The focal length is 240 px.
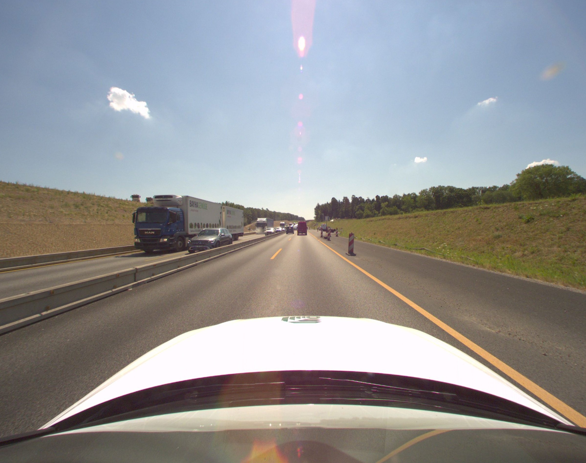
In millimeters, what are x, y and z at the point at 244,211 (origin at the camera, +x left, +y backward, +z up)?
(6926, -33837, 2873)

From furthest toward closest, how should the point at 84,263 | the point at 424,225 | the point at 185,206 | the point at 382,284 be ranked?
1. the point at 424,225
2. the point at 185,206
3. the point at 84,263
4. the point at 382,284

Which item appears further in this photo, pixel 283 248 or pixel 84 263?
pixel 283 248

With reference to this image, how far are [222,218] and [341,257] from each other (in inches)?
642

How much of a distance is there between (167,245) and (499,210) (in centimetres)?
2226

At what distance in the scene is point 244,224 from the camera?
3403 centimetres

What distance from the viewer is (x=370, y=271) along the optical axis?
8.27 metres

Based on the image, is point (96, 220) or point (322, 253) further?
point (96, 220)

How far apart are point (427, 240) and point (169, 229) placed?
19.5 meters

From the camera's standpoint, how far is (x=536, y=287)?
19.0 feet

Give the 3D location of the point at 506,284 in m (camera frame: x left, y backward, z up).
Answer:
(-5.60, -6.12, -1.38)

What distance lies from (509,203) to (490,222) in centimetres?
218

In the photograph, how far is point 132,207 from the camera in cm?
7524

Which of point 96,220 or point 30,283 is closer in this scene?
point 30,283

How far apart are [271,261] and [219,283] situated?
455 cm

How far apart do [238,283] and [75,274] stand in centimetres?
660

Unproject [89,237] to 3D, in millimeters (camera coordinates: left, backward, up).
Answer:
(34333, -40951, -981)

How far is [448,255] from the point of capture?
1288 cm

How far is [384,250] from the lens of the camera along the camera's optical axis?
1547cm

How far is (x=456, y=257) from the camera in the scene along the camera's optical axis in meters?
11.8

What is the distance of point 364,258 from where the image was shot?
11.7 meters

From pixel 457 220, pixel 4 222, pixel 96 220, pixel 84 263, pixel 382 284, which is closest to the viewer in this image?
pixel 382 284

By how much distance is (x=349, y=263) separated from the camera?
10232mm
